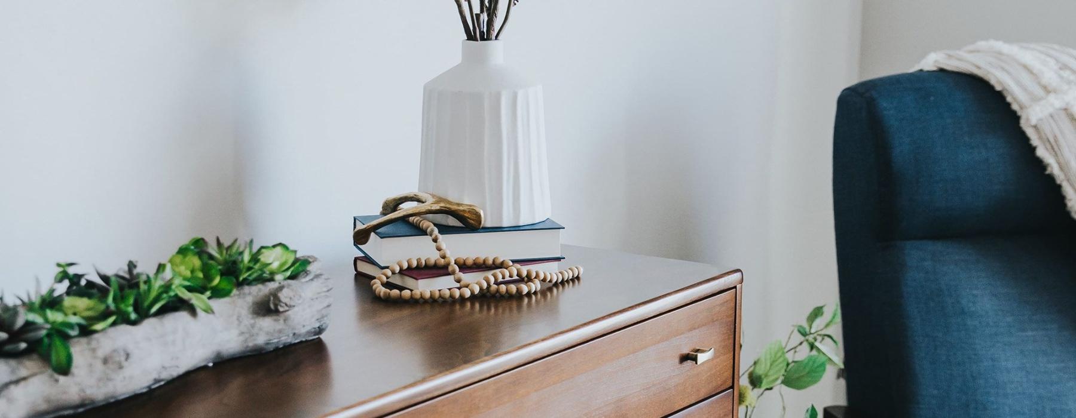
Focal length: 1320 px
[request] Is the width of the white ceramic vase above 0.2m? True or false?
[reply] False.
[request] wondering how long the white ceramic vase is
[reply] 0.22m.
[request] size check: the blue hardcover book or the wooden antler decoration, which wins?
[reply] The blue hardcover book.
[request] For the log: distance between the wooden antler decoration at (418, 209) and the white ceramic vase at (485, 140)?
[reply] 0.11m.
